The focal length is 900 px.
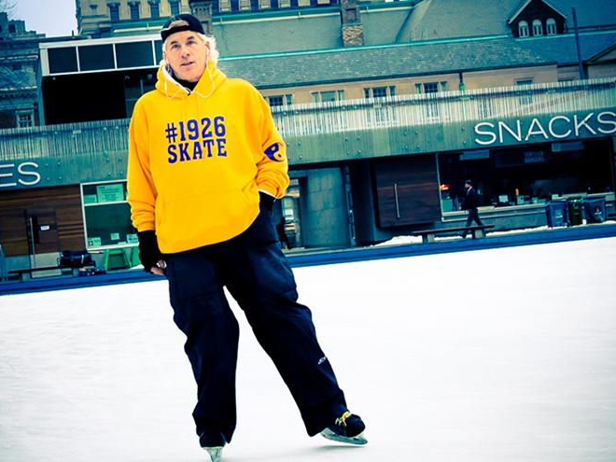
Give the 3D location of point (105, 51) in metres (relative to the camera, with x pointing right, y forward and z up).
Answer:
(-7.42, 33.08, 6.58)

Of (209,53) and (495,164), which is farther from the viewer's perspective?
(495,164)

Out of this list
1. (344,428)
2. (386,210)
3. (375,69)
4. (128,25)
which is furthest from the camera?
(128,25)

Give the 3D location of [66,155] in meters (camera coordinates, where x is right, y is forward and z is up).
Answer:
(-8.60, 32.06, 2.69)

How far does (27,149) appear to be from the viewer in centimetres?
3197

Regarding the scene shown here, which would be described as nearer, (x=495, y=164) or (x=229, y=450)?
(x=229, y=450)

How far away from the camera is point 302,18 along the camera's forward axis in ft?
208

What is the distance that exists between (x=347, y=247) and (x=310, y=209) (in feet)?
21.6

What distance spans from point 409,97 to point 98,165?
38.4ft

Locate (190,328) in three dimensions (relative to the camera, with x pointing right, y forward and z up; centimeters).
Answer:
(-48, 371, -40)

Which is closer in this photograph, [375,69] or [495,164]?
[495,164]

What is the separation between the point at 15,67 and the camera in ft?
201

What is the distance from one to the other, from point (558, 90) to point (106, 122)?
17.0 meters

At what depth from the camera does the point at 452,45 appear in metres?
51.1

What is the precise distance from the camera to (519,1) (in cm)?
5891

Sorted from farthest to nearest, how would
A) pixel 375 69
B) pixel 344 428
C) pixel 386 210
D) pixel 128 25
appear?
pixel 128 25 → pixel 375 69 → pixel 386 210 → pixel 344 428

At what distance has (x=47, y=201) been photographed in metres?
32.1

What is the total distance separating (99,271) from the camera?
28501 mm

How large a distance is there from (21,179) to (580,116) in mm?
21004

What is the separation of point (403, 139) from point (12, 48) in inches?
2136

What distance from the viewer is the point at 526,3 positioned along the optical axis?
56340 mm

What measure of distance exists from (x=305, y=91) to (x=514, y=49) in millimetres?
12065

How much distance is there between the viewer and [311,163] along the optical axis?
33.9m
